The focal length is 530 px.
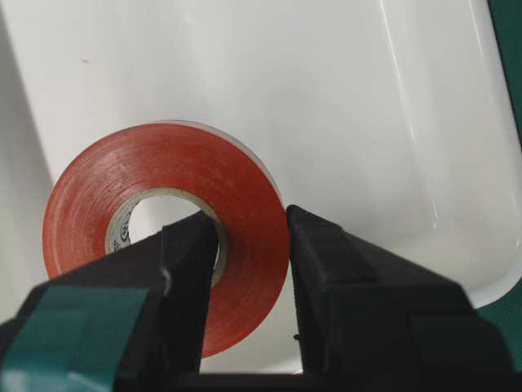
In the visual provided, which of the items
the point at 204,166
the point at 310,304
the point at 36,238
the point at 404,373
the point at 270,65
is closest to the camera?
the point at 404,373

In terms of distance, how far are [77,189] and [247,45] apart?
0.394 ft

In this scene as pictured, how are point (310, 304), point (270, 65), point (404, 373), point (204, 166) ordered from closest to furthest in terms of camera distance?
point (404, 373)
point (310, 304)
point (204, 166)
point (270, 65)

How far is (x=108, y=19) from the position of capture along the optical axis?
215 millimetres

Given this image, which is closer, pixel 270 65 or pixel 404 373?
pixel 404 373

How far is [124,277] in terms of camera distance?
0.094 m

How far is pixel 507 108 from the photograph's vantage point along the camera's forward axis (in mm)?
218

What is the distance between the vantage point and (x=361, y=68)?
0.791ft

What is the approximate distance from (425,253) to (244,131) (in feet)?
0.334

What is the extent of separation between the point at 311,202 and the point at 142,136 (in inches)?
4.61

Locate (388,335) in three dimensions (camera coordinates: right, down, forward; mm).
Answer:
(19, 19, 78)

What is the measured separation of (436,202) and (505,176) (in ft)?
0.113

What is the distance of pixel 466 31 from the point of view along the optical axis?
0.224m

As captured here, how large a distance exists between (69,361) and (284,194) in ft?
0.537

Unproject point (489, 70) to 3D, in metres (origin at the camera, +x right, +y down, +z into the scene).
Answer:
(0.096, -0.055, 0.218)

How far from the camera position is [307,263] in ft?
0.351

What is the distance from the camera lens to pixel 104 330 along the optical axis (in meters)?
0.078

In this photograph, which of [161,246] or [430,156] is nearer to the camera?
[161,246]

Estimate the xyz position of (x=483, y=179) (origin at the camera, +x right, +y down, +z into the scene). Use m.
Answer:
(0.099, -0.011, 0.232)

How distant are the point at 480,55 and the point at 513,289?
11.6 centimetres

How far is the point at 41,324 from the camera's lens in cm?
7.8

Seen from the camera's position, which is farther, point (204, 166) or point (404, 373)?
point (204, 166)

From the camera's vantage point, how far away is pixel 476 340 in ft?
0.255
